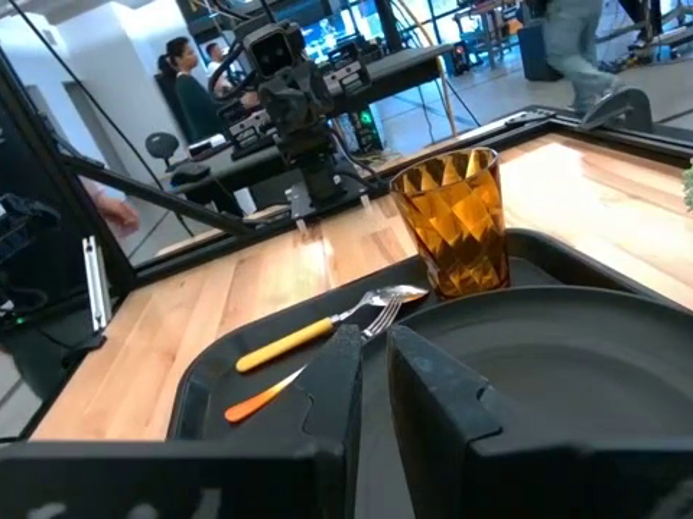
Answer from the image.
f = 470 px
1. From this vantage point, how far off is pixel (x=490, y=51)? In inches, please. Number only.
207.5
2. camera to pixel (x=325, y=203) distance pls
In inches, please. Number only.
29.8
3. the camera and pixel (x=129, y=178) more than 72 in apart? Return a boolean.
False
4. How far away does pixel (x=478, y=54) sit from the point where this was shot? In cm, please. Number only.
531.6
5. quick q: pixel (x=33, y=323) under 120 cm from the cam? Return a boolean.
True
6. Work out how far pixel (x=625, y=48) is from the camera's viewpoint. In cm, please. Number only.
457.2
